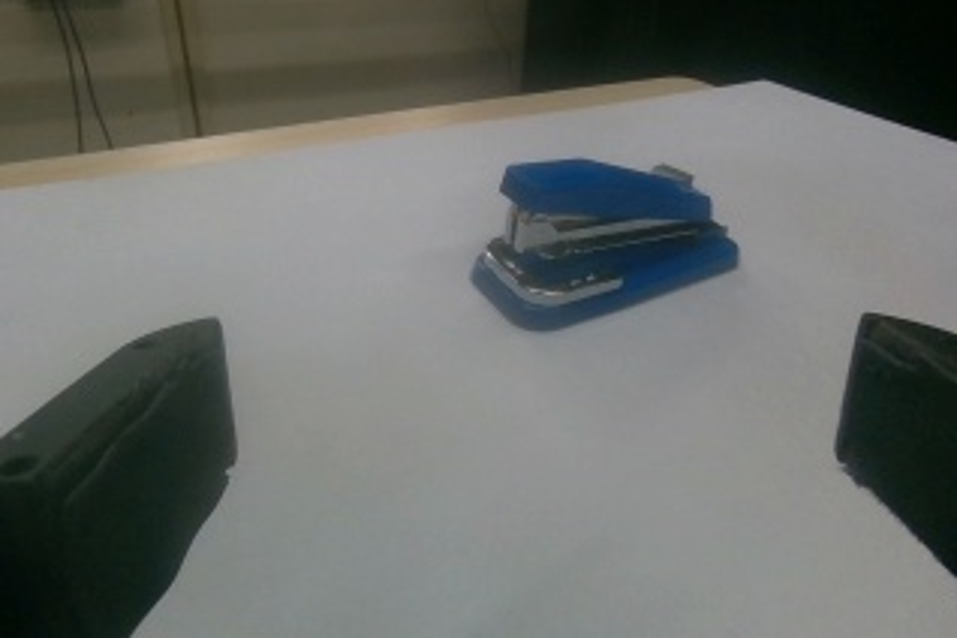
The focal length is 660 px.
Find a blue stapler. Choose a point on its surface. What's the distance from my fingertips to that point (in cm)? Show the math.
Where the fingertips would meet: at (525, 344), depth ≈ 11.4 cm
Blue stapler: at (612, 236), depth ≈ 29.6 cm
Ahead = object depth - fingertip depth = 29.6 - 11.4 = 18.2 cm
Right of the fingertips ≈ 5.5 cm
Down from the fingertips ≈ -3.7 cm
Total distance = √(ahead² + right² + down²) = √(18.2² + 5.5² + (-3.7)²) = 19.4 cm
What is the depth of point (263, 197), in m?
0.36
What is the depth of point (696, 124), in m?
0.51
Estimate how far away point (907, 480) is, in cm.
7.7
